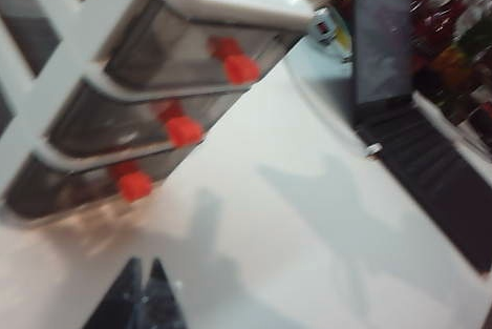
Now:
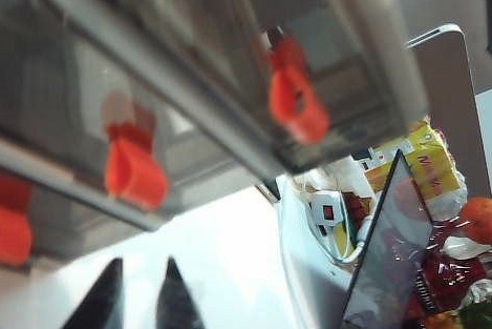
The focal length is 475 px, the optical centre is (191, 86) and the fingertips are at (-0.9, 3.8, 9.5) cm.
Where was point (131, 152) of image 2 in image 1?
[177, 120]
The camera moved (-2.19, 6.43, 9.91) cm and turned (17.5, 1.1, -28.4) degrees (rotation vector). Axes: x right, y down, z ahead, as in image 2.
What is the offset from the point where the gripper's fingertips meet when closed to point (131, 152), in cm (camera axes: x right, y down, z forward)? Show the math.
Same point in image 1: (177, 120)
Lens distortion: small
With the camera's turn undone = (177, 120) rotated by (-17.5, -1.1, 28.4) degrees = (114, 253)
Parallax in y = 253 - 152 = 101 px
Pixels from centre = 253 - 86 = 167 px
Depth = (focal length × move down - pixels from centre × move ahead) / parallax = (475 × 6.43 - 167 × 9.91) / 101 = (3054.25 - 1654.97) / 101 = 1399.28 / 101 = 13.9 cm
Right of the camera = (x - centre x) × depth / focal length = (131 - 191) × 13.9 / 475 = -1.8 cm
Down from the camera = (y - centre y) × depth / focal length = (152 - 86) × 13.9 / 475 = 1.9 cm
From the fingertips = (right, down, depth) - fingertips = (-1.8, 1.9, 13.9) - (-0.9, 3.8, 9.5) = (-0.9, -1.9, 4.4) cm
If I closed now, would that point be between the fingertips? no
